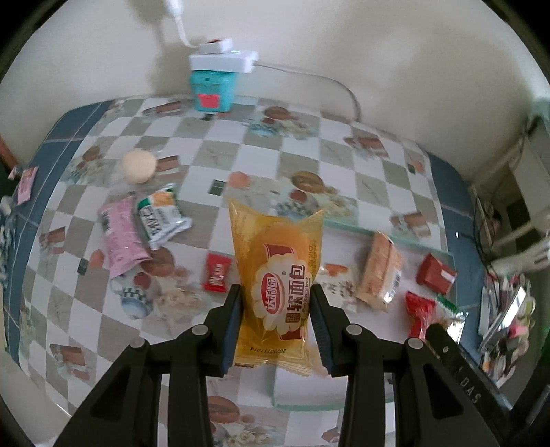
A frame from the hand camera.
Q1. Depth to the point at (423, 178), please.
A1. 359 millimeters from the camera.

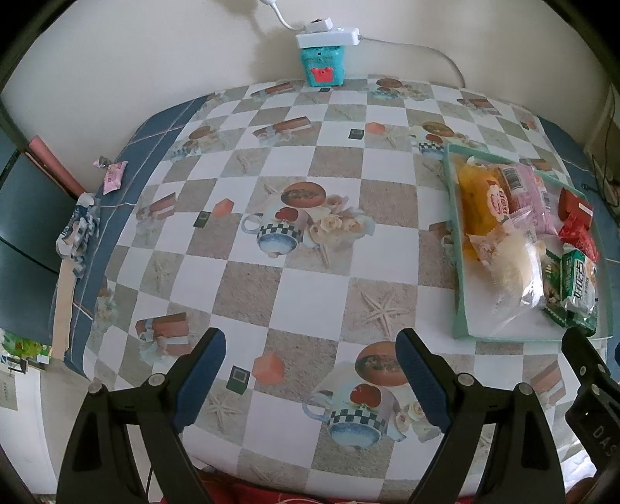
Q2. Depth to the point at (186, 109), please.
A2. 450 millimeters from the camera.

